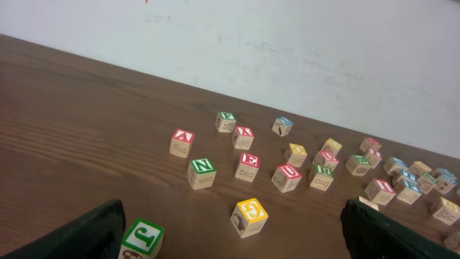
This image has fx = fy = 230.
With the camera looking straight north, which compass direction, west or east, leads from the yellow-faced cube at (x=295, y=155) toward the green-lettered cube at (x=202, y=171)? west
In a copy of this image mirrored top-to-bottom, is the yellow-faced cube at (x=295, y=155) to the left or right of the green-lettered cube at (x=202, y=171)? right
